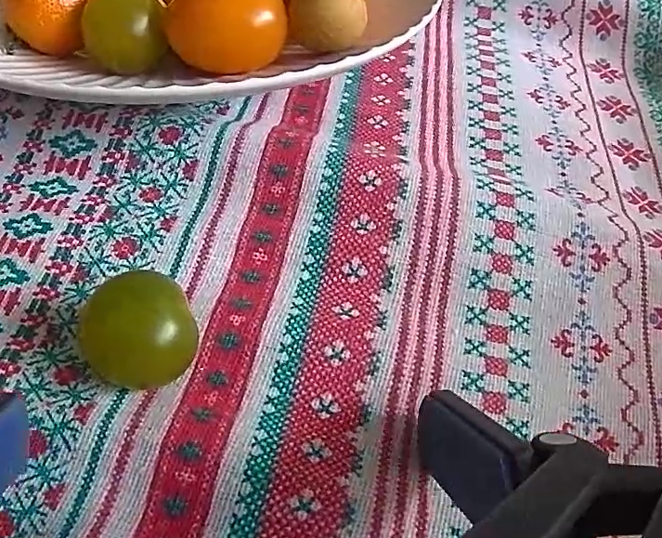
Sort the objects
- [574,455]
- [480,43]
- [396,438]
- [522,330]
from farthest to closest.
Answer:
1. [480,43]
2. [522,330]
3. [396,438]
4. [574,455]

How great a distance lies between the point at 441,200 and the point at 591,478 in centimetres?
12.7

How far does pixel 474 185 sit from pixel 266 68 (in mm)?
74

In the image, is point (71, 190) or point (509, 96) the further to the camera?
point (509, 96)

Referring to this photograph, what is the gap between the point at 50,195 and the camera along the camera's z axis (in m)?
0.20

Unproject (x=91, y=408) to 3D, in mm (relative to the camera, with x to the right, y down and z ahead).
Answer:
(-55, 33, 153)

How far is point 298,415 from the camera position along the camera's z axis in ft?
0.52

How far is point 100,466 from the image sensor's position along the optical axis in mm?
143

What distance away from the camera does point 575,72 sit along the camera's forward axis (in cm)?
27.8

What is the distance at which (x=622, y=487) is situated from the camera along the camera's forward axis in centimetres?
8.6

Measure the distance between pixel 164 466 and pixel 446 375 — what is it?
72 mm

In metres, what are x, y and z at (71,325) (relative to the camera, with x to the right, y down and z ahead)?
(-0.067, 0.015, 0.171)

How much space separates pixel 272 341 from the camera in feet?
0.56

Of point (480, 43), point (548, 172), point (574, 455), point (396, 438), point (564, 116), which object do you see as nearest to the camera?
point (574, 455)

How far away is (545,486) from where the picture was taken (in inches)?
3.27

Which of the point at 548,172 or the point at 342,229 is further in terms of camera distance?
the point at 548,172

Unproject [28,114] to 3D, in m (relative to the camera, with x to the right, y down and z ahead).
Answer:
(-0.102, -0.053, 0.215)

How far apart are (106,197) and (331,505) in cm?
11.5

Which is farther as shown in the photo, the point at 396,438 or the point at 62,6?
the point at 62,6

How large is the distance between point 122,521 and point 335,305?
0.08 m

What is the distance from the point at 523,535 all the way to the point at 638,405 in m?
0.12

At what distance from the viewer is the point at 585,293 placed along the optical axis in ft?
0.63

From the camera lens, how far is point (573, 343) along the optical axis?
0.599 feet
